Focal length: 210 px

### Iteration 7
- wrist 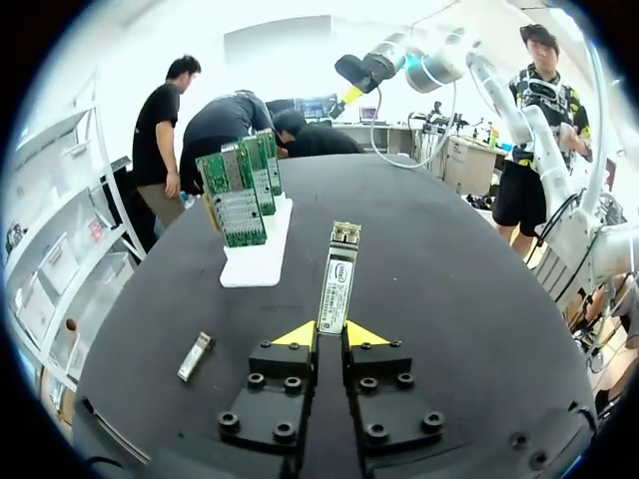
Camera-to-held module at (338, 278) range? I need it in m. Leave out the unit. 0.105

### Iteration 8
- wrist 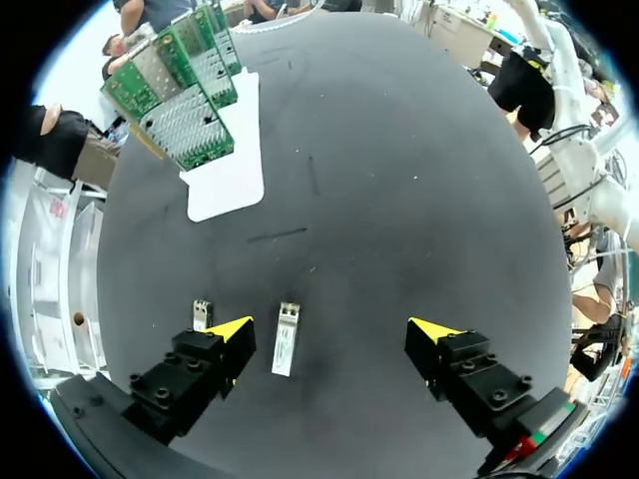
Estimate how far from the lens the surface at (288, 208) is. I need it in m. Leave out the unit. 0.171
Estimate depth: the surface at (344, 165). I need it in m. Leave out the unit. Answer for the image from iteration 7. 0.631
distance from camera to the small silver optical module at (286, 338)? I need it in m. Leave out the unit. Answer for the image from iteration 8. 0.141
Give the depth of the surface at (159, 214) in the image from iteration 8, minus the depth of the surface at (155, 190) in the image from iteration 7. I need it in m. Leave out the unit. -0.662
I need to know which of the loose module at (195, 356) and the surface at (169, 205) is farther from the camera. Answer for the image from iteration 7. surface at (169, 205)
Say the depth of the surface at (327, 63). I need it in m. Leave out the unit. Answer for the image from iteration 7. 2.103
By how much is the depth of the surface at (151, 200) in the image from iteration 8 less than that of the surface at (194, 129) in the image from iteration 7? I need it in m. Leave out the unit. 0.582
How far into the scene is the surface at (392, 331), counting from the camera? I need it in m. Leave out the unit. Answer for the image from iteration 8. 0.146
